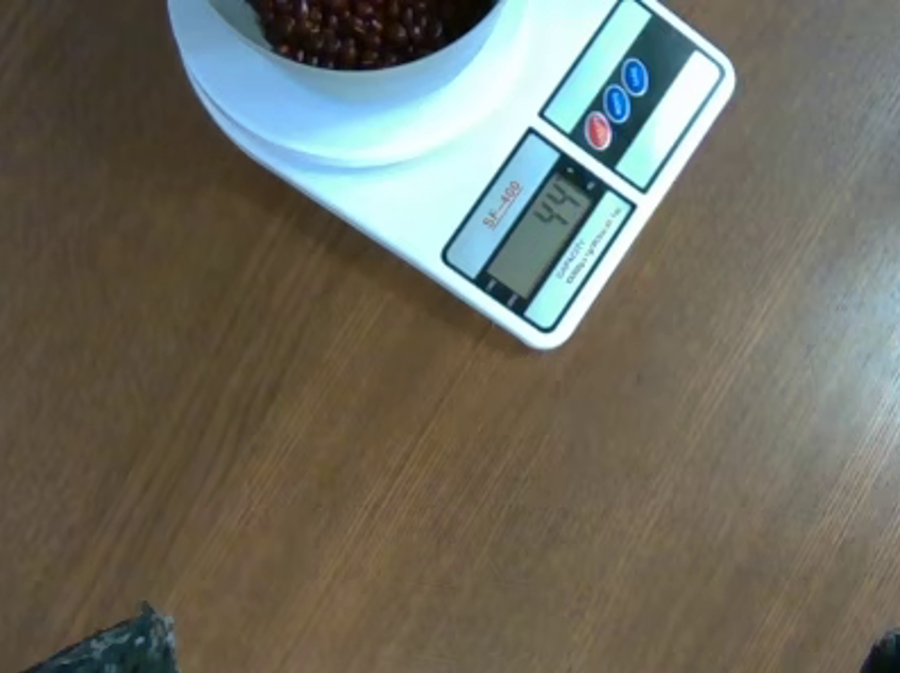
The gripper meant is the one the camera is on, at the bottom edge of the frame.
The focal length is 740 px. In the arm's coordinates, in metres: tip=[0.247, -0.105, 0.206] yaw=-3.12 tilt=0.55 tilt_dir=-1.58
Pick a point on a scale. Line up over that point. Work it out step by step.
Scale: pixel (495, 155)
Spot straight below the gripper: (516, 536)
Offset right in the picture ≈ -0.011 m
Offset up in the picture ≈ 0.157 m
Picture right, in the arm's axes = (cos(yaw), sin(yaw)) = (cos(-3.12), sin(-3.12)) = (-1.000, -0.022)
Picture up, in the arm's axes = (-sin(yaw), cos(yaw)) = (0.022, -1.000)
Move = offset right × picture right + offset up × picture up = -0.011 × (-1.000, -0.022) + 0.157 × (0.022, -1.000) = (0.014, -0.157) m
Target = tip + move = (0.247, -0.105) + (0.014, -0.157) = (0.261, -0.262) m
Length of the move = √(0.014² + (-0.157)²) = 0.158 m
Lined up before the move (within 0.02 m)? 0.158 ≥ 0.02, so no
